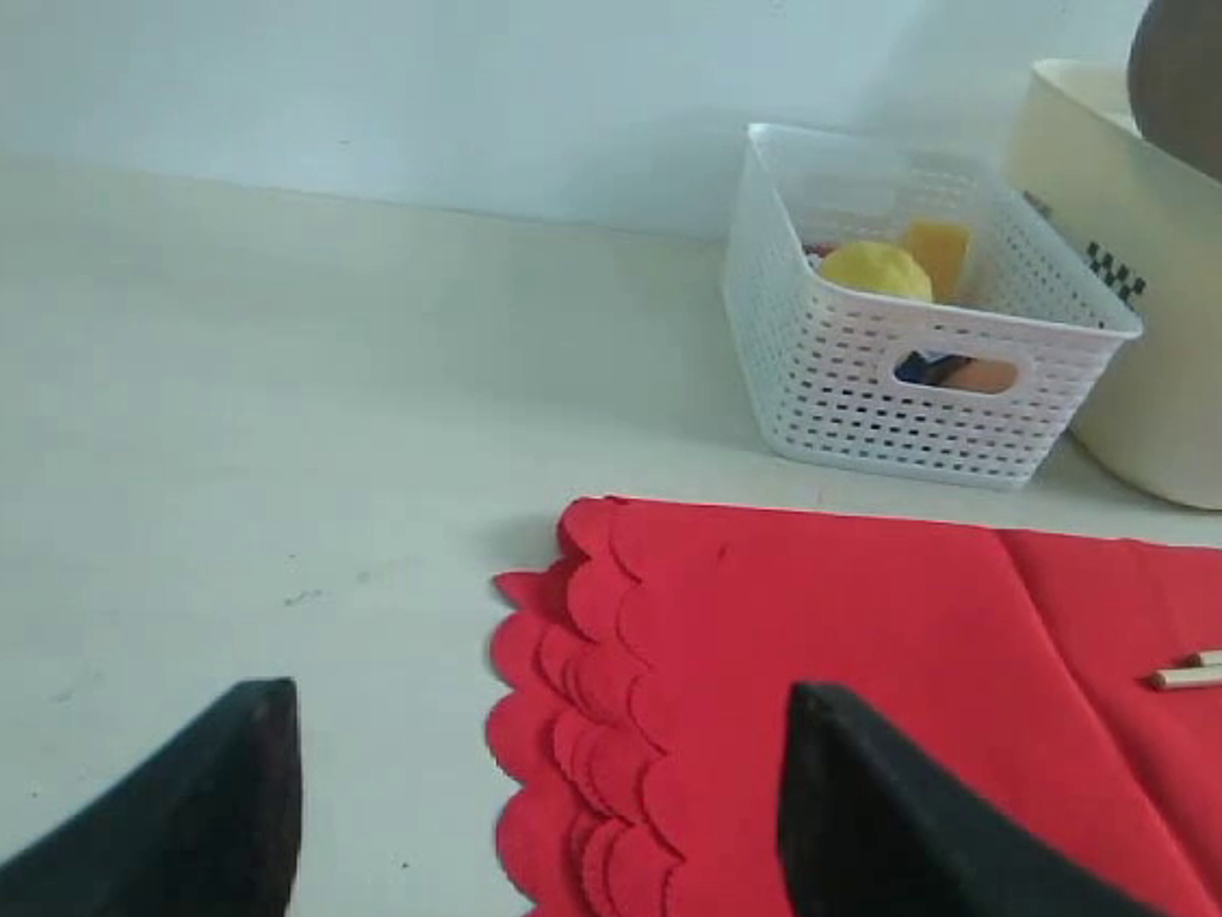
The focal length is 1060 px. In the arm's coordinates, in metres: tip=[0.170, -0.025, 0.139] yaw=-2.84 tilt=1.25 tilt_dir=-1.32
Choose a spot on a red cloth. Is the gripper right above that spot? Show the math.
Red cloth: at (653, 655)
Going straight down, the gripper lands: below the image
Offset right in the image ≈ 0.064 m
Offset up in the image ≈ 0.172 m
Image right, in the arm's axes = (cos(yaw), sin(yaw)) = (cos(-2.84), sin(-2.84)) = (-0.955, -0.297)
Image up, in the arm's axes = (-sin(yaw), cos(yaw)) = (0.297, -0.955)
Move = offset right × image right + offset up × image up = 0.064 × (-0.955, -0.297) + 0.172 × (0.297, -0.955) = (-0.010, -0.183) m
Target = tip + move = (0.170, -0.025) + (-0.010, -0.183) = (0.160, -0.208) m
Distance to move = √((-0.010)² + (-0.183)²) = 0.183 m
Lined up (within 0.02 m)? 0.183 ≥ 0.02, so no
